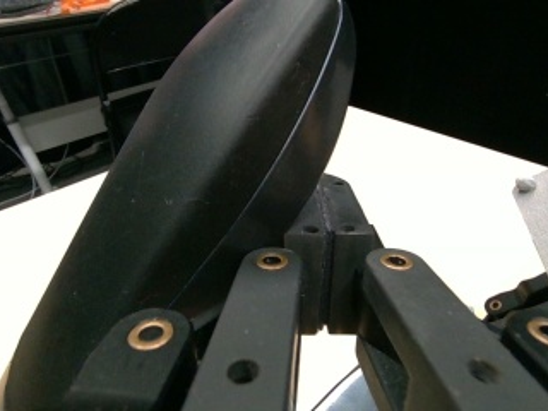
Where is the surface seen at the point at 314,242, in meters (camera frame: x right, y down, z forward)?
(0.009, 0.008, 0.084)

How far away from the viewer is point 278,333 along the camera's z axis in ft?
0.186

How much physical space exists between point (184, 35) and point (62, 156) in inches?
39.35

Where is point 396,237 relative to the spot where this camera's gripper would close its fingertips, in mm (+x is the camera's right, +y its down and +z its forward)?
(92, 25, 206)

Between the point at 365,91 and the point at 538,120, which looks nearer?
the point at 538,120

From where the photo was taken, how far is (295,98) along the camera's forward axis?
80 mm

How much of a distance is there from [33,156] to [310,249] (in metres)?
1.669

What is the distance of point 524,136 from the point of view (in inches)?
36.53

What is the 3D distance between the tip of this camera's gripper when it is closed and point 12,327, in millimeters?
282

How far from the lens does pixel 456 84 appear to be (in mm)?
1033

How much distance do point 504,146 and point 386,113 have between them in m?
0.423

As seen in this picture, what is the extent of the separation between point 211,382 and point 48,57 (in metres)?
1.967

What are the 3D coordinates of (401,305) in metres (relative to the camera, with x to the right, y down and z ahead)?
(0.022, 0.017, 0.062)

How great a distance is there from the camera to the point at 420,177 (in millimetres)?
391

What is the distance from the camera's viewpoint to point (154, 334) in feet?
0.200

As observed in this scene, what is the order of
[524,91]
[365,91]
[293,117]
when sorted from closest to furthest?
[293,117] → [524,91] → [365,91]

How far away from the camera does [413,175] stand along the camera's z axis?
15.61 inches

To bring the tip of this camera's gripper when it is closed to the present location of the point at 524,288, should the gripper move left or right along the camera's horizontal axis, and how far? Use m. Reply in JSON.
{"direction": "right", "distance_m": 0.095}

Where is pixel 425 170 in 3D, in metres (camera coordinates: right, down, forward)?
(0.167, -0.039, 0.403)

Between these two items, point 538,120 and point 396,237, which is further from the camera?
point 538,120

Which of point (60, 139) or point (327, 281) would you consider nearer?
point (327, 281)

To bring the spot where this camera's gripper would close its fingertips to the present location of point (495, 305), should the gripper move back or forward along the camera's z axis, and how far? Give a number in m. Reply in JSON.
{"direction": "forward", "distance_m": 0.056}

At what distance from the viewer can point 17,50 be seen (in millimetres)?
1570

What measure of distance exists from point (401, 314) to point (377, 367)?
0.020m

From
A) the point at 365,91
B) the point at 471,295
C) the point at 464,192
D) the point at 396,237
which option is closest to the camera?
the point at 471,295

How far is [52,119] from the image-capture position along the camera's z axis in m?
1.503
